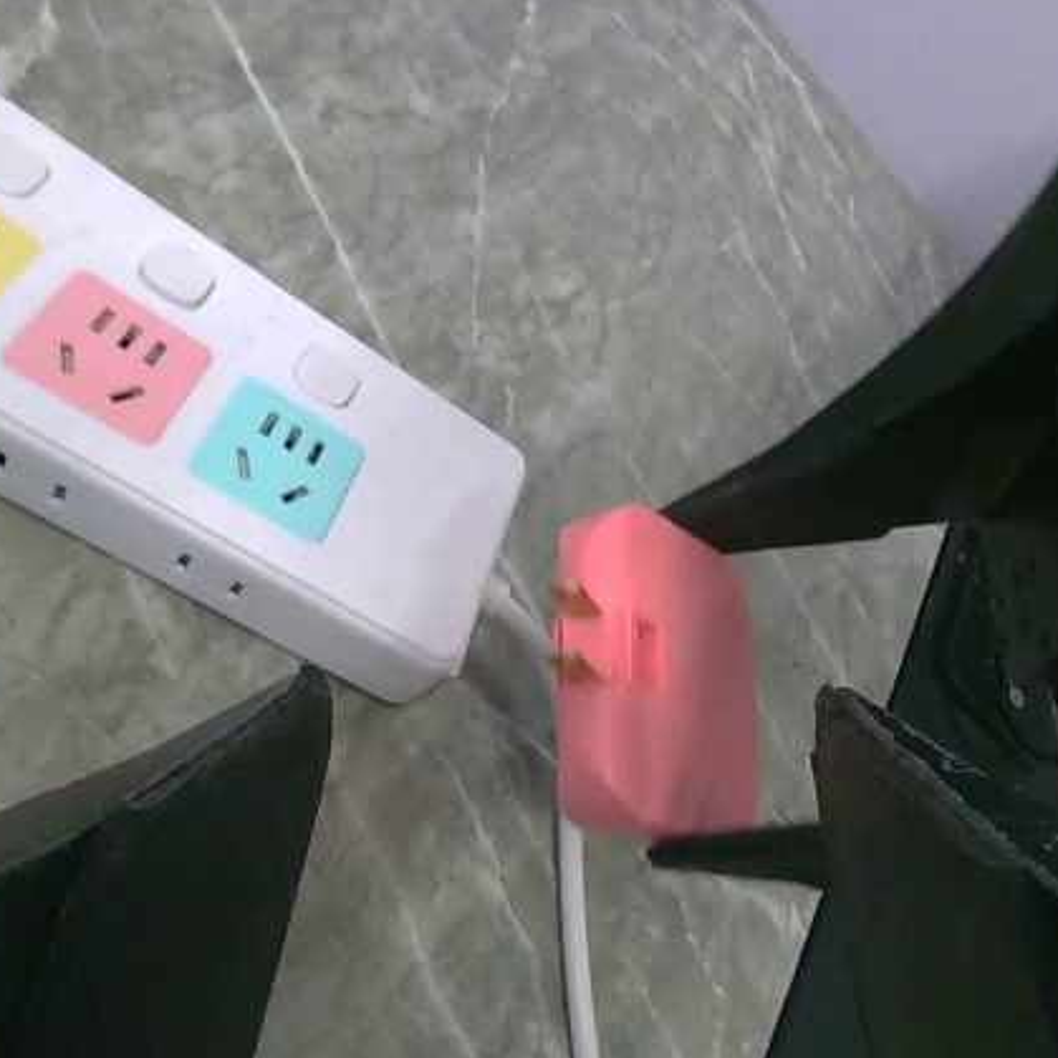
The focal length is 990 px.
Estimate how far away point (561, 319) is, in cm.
37.0
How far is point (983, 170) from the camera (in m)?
0.646
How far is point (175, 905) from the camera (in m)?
0.098
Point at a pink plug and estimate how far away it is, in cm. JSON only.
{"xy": [652, 627], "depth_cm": 19.5}
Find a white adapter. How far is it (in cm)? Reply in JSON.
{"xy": [13, 314], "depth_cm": 20.9}
